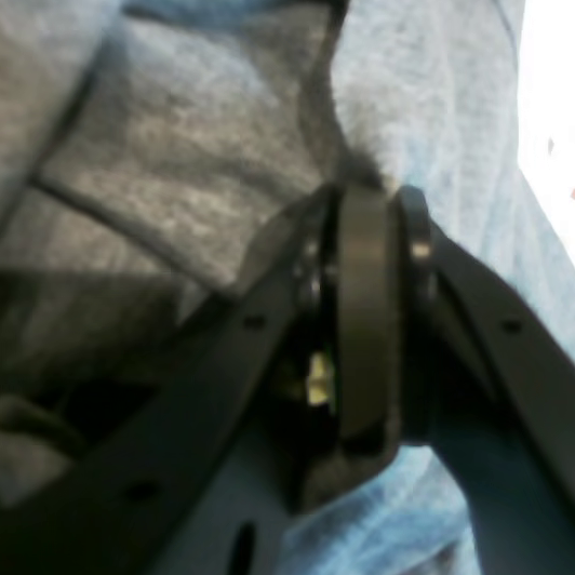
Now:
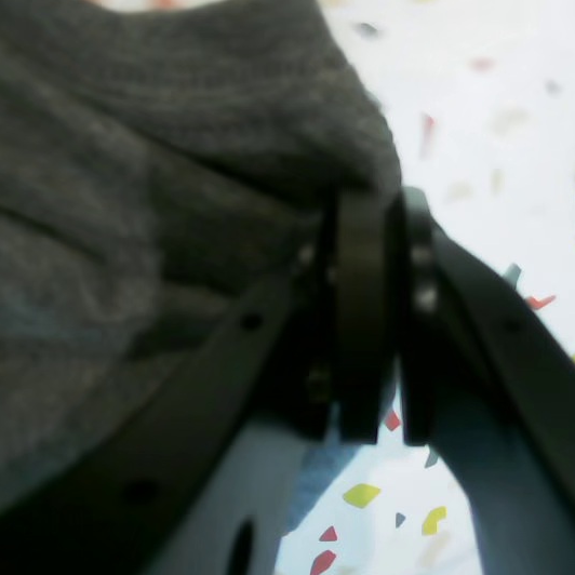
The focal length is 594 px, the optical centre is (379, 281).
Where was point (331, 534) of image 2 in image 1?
hidden
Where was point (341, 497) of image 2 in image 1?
hidden
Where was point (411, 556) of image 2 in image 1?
hidden
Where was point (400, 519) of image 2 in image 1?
hidden
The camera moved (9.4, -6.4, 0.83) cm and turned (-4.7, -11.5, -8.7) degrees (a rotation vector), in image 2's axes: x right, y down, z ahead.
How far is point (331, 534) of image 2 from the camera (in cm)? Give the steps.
In image 1: hidden, so can't triangulate
Depth ~ 21.3 cm
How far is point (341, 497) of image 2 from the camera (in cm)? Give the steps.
In image 1: hidden, so can't triangulate
Depth ~ 21.1 cm
